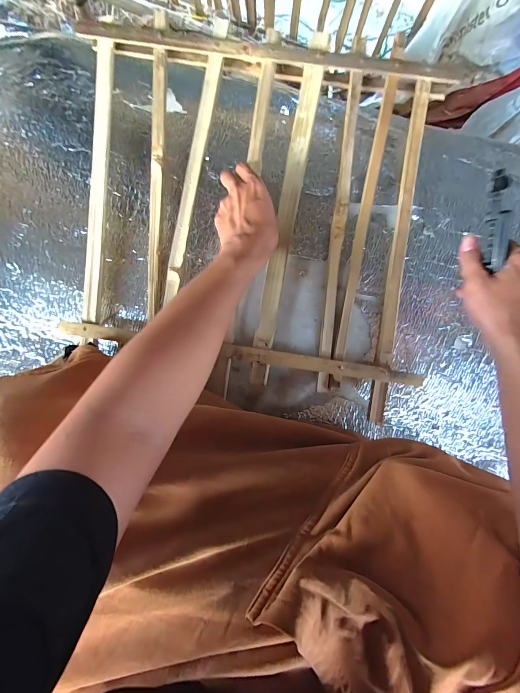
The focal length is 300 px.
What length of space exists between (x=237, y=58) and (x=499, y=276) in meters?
0.434

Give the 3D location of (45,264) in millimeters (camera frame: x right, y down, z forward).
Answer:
(-315, -120, 439)

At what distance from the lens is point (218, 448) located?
299mm

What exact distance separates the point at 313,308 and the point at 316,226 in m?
0.124

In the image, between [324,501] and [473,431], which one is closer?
[324,501]

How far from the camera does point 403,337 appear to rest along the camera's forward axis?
44.4cm

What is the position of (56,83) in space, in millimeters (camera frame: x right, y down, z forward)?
(-307, -397, 451)

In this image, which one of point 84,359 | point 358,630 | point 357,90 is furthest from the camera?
point 357,90

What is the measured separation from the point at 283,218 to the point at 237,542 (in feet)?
1.307

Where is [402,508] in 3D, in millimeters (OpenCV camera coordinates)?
(145, 165, 304)

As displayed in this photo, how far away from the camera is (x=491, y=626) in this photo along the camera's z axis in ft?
0.731

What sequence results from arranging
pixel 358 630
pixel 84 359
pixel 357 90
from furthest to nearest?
pixel 357 90 > pixel 84 359 > pixel 358 630

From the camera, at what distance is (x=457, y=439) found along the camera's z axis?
1.503ft

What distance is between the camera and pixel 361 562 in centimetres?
28.0

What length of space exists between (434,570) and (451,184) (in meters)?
0.499

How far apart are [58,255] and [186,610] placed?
468 mm

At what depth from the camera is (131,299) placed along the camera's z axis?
0.447 metres

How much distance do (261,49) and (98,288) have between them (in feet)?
1.291

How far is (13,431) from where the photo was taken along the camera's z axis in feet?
0.803

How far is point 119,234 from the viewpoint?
449 millimetres

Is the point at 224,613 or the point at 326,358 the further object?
the point at 326,358

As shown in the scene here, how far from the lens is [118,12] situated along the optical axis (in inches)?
47.04

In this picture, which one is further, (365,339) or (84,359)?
(365,339)
